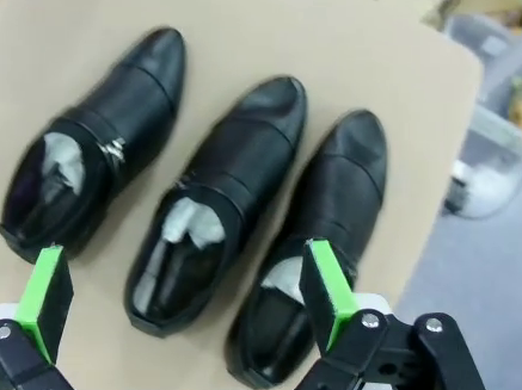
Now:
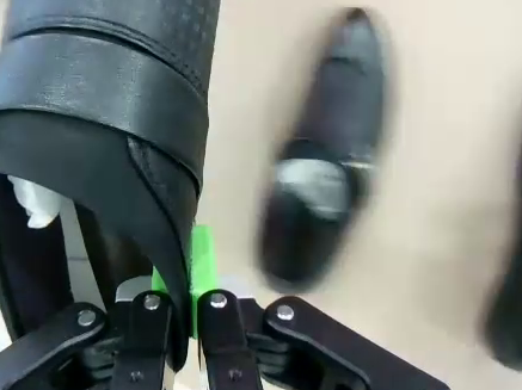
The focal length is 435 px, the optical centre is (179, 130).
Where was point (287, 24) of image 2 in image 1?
[110, 33]
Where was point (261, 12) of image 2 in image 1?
[92, 20]
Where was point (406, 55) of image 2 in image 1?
[207, 76]
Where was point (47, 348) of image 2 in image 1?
on the gripper
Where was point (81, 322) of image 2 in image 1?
on the gripper
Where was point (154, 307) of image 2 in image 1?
on the gripper
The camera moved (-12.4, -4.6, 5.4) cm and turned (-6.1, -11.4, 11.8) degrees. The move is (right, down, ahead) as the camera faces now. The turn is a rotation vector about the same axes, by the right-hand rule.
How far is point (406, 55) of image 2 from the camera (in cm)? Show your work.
In image 1: (207, 76)
Lens distortion: too large to triangulate
Estimated depth ≈ 38.7 cm
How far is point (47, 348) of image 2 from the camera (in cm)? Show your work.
In image 1: it moves with the camera, so can't triangulate
Estimated depth ≈ 8.6 cm
